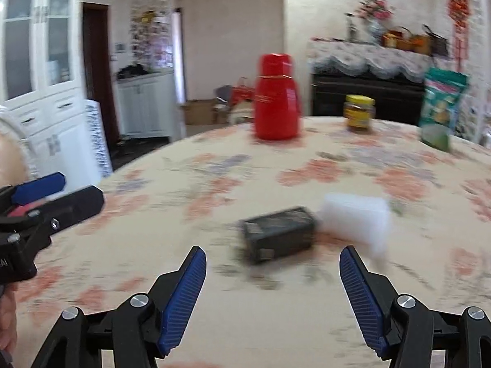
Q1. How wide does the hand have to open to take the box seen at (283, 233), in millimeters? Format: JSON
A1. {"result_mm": 52}

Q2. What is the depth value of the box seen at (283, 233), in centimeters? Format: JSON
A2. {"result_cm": 27.3}

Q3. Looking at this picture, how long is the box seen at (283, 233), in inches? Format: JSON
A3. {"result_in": 3.3}

